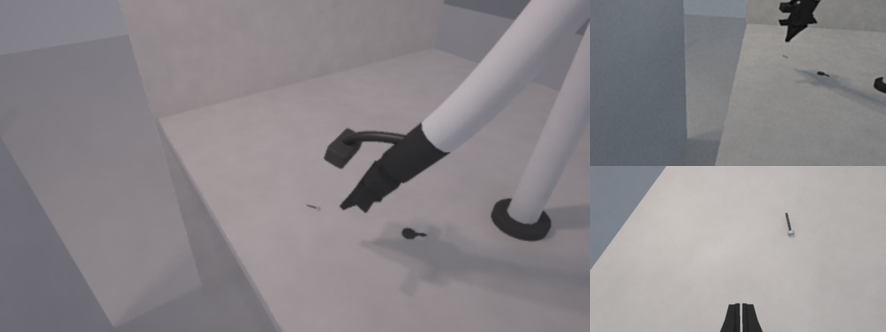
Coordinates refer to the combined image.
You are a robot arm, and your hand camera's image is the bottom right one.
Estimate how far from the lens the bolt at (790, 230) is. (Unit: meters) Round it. about 0.19 m
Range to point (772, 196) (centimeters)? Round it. about 20 cm
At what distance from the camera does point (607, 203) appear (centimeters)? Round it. about 55 cm
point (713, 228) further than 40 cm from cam no
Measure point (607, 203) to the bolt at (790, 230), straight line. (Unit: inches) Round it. about 24 in
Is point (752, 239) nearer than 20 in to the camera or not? yes
